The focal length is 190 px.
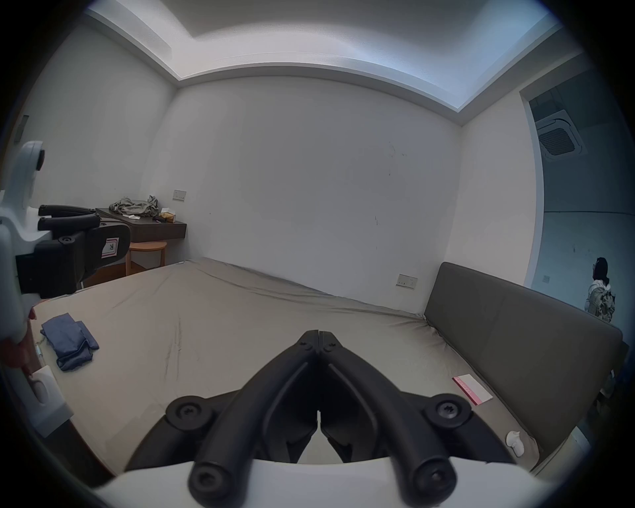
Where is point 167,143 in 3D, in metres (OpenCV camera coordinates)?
(-1.636, -1.218, 1.381)

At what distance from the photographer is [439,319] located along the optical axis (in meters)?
1.162

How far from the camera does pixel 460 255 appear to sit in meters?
1.173

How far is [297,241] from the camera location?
4.717 feet

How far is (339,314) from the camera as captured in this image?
113.7 cm

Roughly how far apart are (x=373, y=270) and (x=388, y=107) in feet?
4.712

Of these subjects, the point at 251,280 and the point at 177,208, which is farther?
the point at 177,208

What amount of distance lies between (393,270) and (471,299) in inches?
25.70

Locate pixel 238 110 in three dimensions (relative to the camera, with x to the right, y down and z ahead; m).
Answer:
(-0.731, -1.329, 1.312)

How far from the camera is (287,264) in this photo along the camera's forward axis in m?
1.464

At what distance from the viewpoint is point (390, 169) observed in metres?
1.327

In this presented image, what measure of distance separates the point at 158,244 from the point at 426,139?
235.6cm

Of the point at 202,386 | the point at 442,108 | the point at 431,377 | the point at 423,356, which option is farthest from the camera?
the point at 442,108

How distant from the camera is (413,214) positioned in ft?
4.466

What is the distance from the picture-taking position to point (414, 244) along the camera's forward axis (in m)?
1.389

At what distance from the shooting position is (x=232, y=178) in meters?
1.403

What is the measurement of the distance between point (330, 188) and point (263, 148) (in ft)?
2.163

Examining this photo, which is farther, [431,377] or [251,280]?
[251,280]

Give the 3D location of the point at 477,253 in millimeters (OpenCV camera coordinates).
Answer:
(1096, -5, 987)

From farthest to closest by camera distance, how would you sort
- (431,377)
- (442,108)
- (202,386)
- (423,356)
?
(442,108) > (423,356) > (431,377) > (202,386)

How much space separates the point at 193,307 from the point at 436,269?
1726mm

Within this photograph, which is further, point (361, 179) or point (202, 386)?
point (361, 179)

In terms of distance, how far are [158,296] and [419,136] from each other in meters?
2.144
